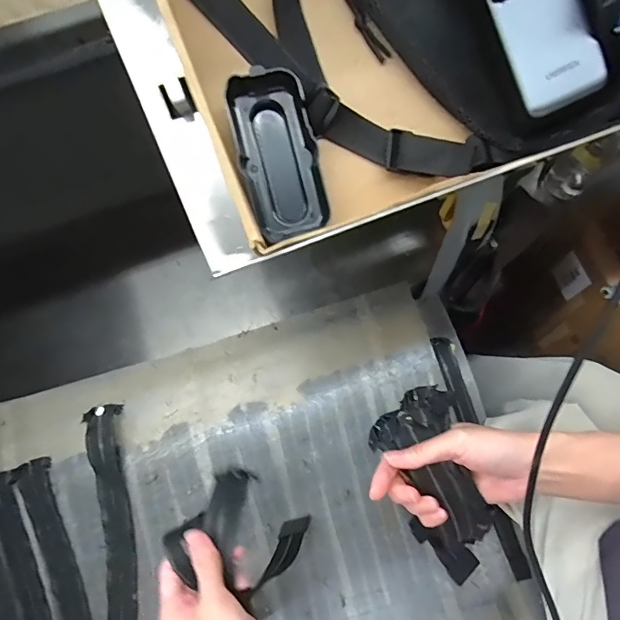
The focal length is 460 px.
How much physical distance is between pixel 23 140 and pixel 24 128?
3.0cm

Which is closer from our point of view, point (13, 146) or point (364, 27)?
point (364, 27)

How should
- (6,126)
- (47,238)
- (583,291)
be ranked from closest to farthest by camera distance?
(583,291), (47,238), (6,126)

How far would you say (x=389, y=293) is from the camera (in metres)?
0.575

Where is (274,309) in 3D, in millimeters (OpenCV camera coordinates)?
(-56, 2, 770)

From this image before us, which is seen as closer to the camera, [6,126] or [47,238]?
[47,238]

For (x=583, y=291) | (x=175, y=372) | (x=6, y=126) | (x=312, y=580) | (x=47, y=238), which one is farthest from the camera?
(x=6, y=126)

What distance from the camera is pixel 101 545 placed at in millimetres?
524

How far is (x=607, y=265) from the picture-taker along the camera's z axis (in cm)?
63.4

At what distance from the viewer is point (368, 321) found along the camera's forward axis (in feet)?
1.836

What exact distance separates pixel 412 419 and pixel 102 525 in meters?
0.396

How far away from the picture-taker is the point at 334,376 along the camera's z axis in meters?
0.543

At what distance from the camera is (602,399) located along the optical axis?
50.2 centimetres

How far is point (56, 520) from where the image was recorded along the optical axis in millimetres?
532

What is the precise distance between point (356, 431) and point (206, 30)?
401mm

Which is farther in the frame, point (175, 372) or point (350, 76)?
point (175, 372)

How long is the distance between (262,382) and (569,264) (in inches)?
20.80

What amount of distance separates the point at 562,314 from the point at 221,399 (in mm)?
589

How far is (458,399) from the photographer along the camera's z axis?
20.69 inches

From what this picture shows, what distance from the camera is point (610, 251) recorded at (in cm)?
63.2

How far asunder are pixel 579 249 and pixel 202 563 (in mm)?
646

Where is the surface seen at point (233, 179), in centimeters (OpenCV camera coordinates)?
(-4.2, -7.1, 26.8)

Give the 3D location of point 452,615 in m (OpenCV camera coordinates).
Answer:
(0.155, 0.334, 0.457)
